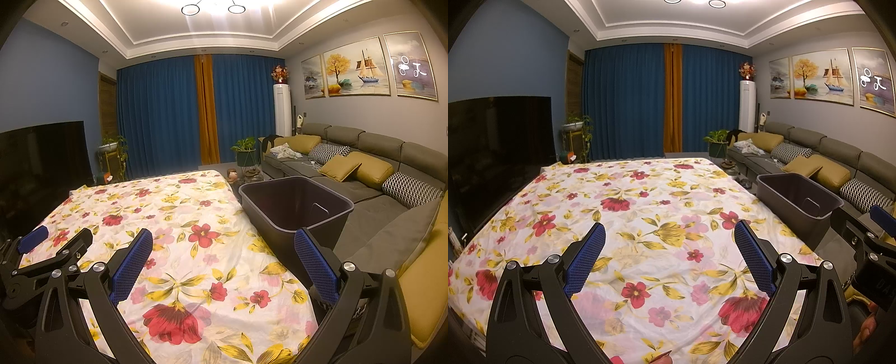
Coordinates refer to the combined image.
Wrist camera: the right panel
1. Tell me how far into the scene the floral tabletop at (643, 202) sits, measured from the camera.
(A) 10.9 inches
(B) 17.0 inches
B
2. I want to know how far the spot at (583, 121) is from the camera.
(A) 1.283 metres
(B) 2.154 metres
B
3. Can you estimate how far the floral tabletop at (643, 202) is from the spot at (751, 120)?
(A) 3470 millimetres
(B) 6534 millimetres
A
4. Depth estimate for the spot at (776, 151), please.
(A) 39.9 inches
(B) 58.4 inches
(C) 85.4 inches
C
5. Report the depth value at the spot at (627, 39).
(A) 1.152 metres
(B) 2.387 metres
B
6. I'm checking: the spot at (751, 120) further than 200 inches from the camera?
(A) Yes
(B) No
B
